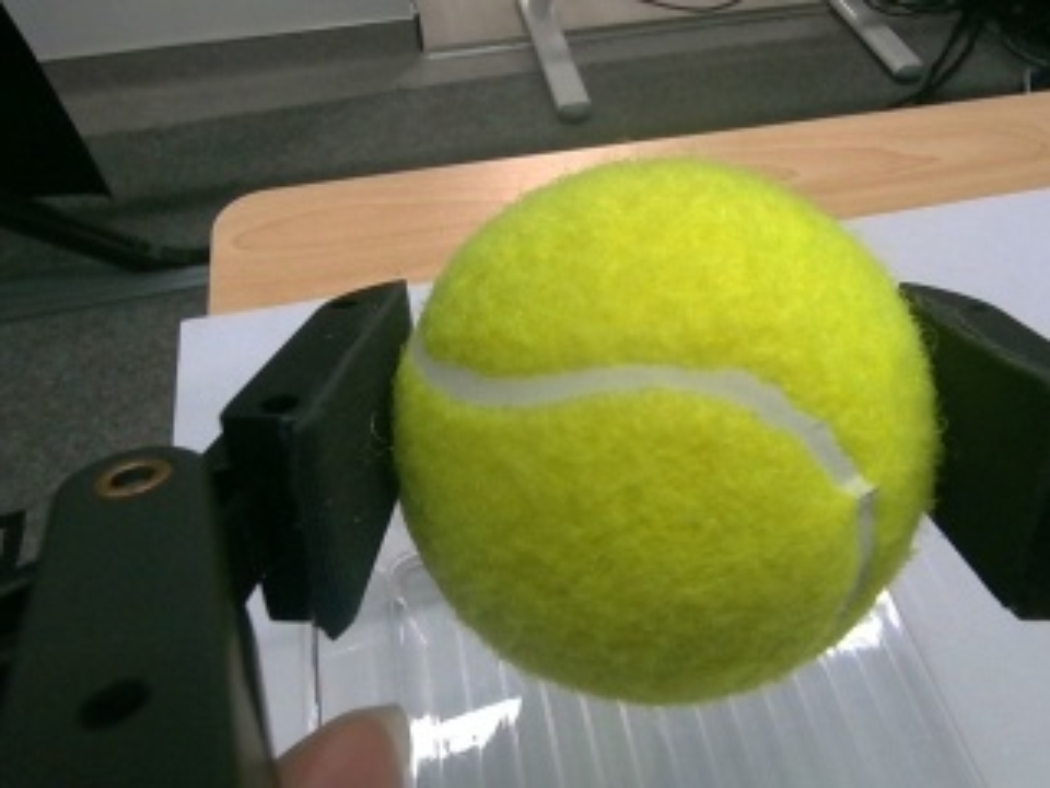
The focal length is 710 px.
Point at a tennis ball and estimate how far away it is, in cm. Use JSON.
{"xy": [664, 428], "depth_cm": 7.4}
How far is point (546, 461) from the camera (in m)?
0.077
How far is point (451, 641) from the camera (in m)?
0.212
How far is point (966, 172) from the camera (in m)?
0.391
